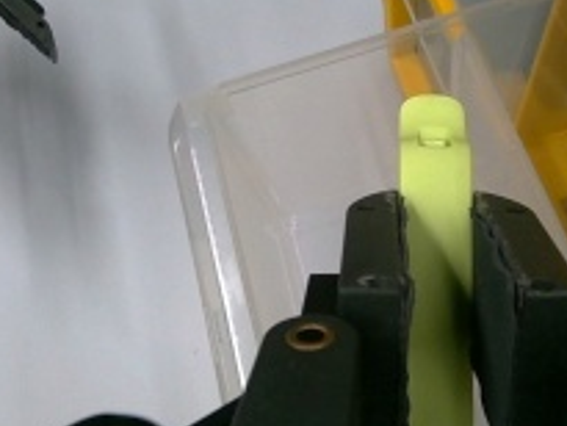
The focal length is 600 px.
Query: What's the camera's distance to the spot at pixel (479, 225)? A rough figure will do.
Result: 3 in
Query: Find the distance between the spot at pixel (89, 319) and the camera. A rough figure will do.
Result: 14 in
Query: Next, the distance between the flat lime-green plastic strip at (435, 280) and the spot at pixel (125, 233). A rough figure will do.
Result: 12 in
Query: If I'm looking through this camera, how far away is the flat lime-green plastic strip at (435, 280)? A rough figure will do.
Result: 4 in
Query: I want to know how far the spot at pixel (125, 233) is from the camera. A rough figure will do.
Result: 14 in
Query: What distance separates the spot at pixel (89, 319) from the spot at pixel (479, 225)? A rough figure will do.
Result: 12 in
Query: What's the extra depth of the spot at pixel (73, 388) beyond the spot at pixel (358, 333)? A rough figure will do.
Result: 10 in
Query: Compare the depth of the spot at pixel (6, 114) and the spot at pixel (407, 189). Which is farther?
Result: The spot at pixel (6, 114)
